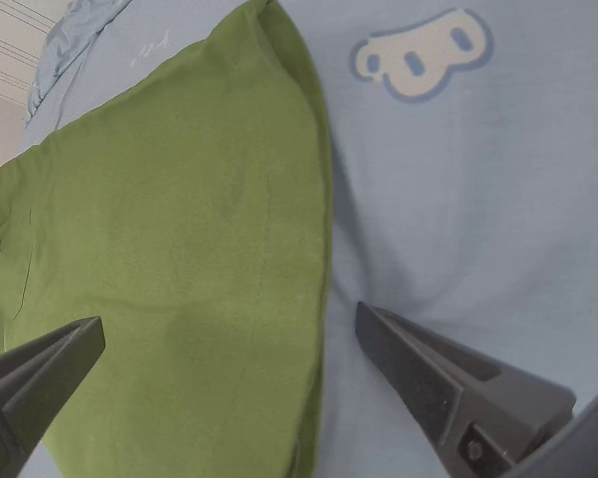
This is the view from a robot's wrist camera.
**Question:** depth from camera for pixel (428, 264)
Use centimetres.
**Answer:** 8.3 centimetres

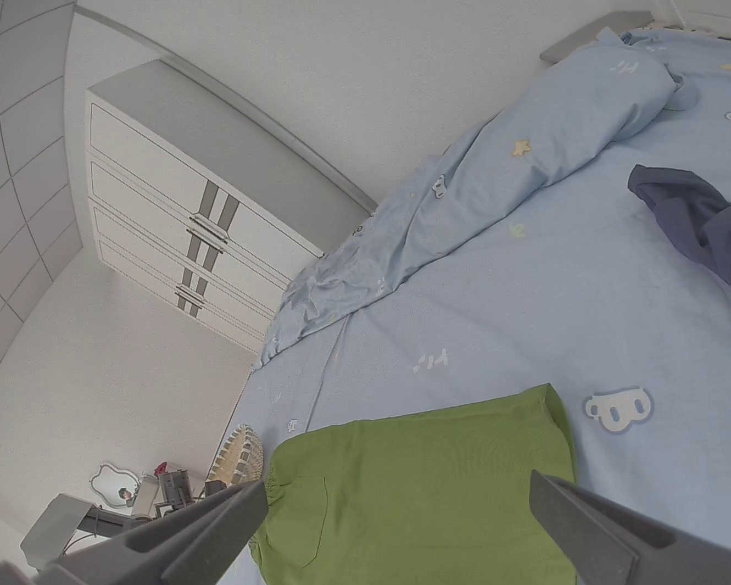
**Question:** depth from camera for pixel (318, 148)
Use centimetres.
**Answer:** 153.8 centimetres

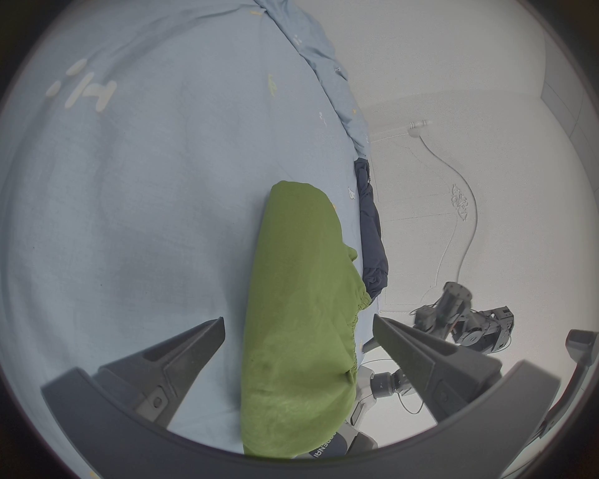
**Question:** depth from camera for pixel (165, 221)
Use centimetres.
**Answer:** 7.7 centimetres

